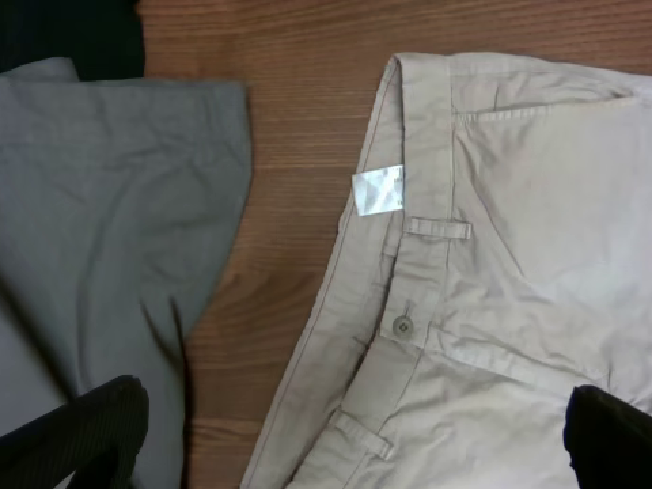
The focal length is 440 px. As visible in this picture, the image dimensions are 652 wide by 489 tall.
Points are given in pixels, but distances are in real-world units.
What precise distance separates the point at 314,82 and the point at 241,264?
0.170m

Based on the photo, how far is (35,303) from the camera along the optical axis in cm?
36.1

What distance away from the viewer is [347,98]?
0.381m

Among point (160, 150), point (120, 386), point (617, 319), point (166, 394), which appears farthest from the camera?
point (160, 150)

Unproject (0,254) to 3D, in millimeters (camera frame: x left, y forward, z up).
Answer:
(254, 363, -8)

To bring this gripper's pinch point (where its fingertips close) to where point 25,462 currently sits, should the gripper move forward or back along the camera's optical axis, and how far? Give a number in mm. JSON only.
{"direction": "back", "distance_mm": 30}

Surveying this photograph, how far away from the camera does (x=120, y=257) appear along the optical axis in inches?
14.33

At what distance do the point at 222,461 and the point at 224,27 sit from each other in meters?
0.375

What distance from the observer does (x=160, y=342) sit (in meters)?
0.357

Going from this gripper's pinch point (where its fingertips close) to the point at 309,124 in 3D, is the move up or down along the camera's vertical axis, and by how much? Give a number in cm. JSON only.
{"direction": "up", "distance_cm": 13.8}

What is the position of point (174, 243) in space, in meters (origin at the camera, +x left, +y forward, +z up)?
(0.121, 0.365, 0.001)

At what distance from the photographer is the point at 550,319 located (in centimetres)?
31.9

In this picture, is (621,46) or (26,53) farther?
(26,53)

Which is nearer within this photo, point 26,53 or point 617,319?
point 617,319

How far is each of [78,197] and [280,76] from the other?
0.642 ft

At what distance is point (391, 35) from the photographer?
379 millimetres

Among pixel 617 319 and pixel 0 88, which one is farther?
pixel 0 88

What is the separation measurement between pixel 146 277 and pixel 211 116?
0.141 meters

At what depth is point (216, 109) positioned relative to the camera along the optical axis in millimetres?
370

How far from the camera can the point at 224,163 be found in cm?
37.4

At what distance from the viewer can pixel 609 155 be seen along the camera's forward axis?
0.320 metres

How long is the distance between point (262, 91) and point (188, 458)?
0.320 metres

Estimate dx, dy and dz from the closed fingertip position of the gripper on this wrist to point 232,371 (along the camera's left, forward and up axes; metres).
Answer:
(0.084, 0.284, -0.073)

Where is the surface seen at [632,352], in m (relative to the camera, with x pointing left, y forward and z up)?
(-0.229, 0.310, -0.081)

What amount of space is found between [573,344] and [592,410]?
274 mm

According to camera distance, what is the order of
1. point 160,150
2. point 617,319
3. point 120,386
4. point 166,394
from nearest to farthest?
point 120,386, point 617,319, point 166,394, point 160,150

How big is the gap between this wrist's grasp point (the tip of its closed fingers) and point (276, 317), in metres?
0.288
